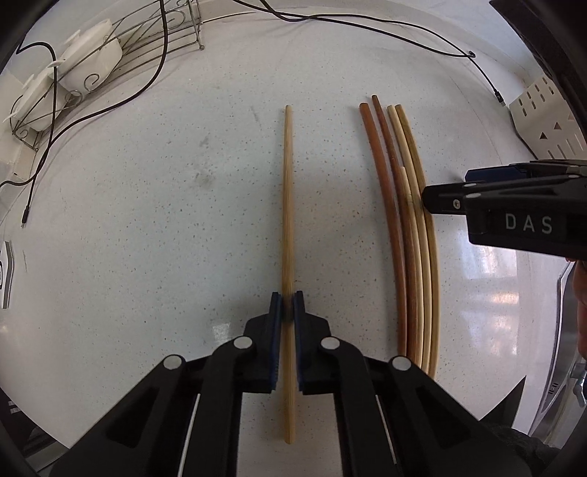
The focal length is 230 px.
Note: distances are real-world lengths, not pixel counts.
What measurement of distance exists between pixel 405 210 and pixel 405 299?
0.193ft

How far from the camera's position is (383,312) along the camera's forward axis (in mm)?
131

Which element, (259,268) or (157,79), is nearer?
(259,268)

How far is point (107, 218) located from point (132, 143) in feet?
0.22

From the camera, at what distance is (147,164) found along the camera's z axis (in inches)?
5.58

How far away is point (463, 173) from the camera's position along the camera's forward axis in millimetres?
148

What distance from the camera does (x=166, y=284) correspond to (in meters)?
0.13

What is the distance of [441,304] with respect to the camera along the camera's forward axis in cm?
13.2

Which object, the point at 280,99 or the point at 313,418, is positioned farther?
the point at 280,99

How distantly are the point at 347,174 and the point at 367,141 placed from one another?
3.5 cm

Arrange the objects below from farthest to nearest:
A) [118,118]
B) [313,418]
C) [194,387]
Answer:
[118,118]
[313,418]
[194,387]

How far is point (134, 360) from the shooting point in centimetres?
12.1

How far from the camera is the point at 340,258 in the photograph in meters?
0.14

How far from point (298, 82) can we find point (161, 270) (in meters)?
0.18

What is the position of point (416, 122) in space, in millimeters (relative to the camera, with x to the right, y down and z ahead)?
(110, -108, 153)

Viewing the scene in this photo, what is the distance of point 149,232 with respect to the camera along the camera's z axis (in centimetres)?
13.5

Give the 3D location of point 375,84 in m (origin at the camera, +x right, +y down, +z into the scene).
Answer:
(0.079, -0.149, 0.158)
